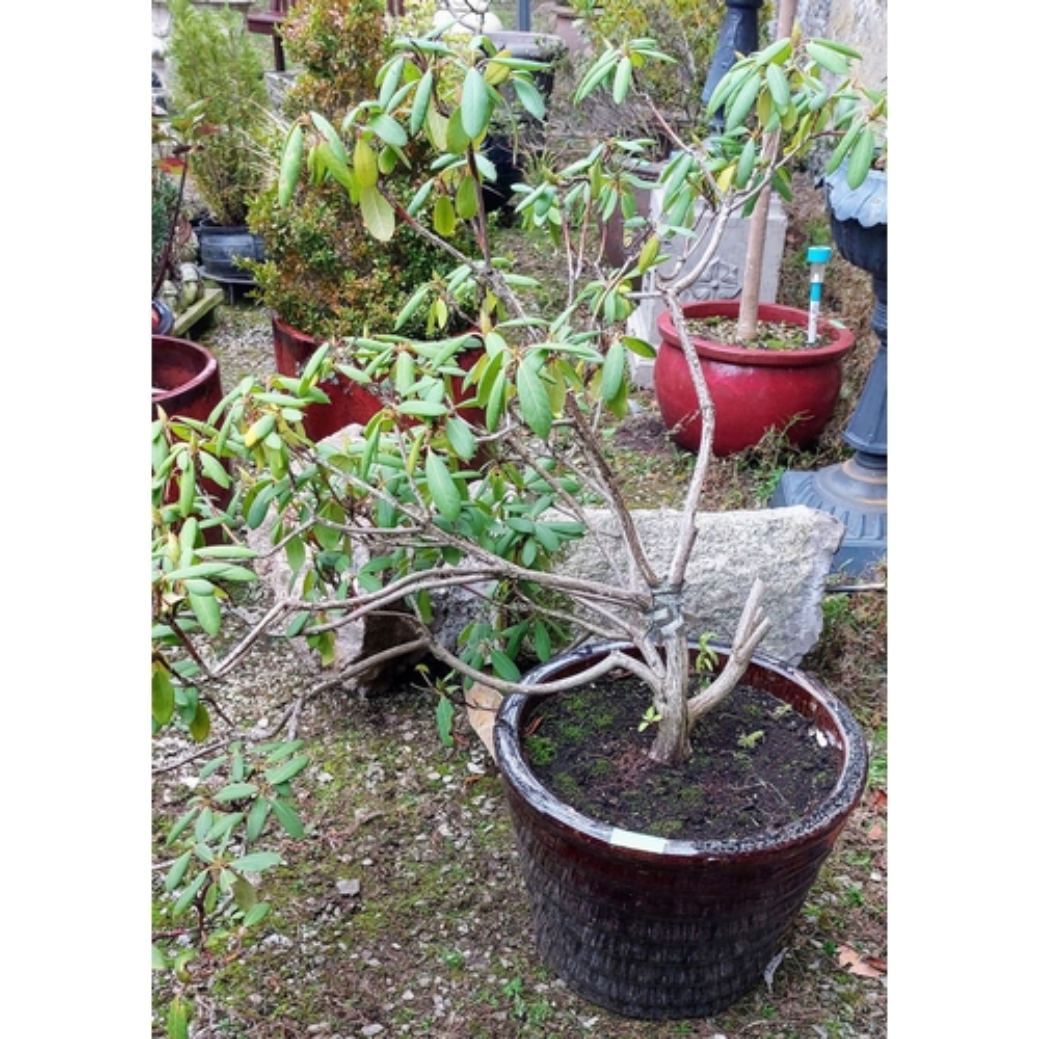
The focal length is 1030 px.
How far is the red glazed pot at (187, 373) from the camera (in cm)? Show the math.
Edge pixels: (186, 339), (186, 418)
Real size ≈ 25.0 cm
Apparent size = 418 - 339 = 79 px
Depth = focal length * real size / apparent size = 1030 * 25.0 / 79 = 325.9 cm
